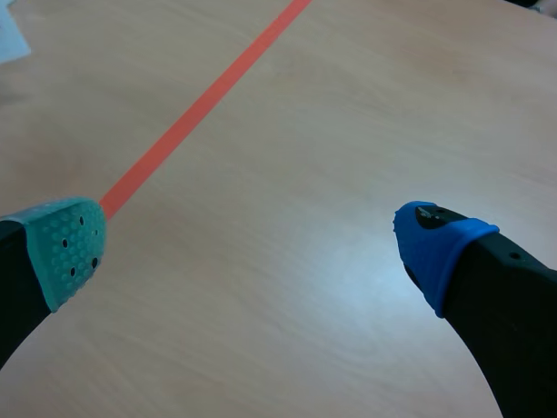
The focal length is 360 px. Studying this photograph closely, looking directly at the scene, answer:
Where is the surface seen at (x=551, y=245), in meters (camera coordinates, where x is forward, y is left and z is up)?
(0.314, -0.246, -0.033)

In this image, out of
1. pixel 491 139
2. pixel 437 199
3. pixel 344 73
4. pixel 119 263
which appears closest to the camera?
pixel 119 263

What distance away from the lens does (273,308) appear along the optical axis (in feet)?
0.917

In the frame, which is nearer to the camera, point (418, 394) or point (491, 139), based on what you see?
point (418, 394)

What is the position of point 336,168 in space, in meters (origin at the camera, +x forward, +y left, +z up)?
(0.342, -0.056, 0.039)

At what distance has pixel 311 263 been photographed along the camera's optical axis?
0.976ft

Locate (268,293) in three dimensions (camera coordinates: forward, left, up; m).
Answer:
(0.285, 0.008, -0.067)

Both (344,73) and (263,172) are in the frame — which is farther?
(344,73)

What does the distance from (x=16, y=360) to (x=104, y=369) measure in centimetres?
6.3

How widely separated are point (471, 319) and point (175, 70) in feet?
1.286

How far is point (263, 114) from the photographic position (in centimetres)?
36.9

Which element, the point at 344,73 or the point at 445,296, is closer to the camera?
the point at 445,296

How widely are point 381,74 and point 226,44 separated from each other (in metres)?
0.183

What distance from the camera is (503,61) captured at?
0.425m

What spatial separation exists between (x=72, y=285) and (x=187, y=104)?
0.305 metres

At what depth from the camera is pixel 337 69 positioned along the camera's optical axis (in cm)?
40.4

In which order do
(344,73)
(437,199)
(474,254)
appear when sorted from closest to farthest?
1. (474,254)
2. (437,199)
3. (344,73)

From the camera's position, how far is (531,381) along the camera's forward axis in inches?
2.60

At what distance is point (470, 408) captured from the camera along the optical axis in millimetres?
252

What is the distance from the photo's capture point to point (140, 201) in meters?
0.317

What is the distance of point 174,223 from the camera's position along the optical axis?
0.309 m

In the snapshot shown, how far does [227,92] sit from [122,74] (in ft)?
0.387

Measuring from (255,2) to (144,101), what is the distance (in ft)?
0.684
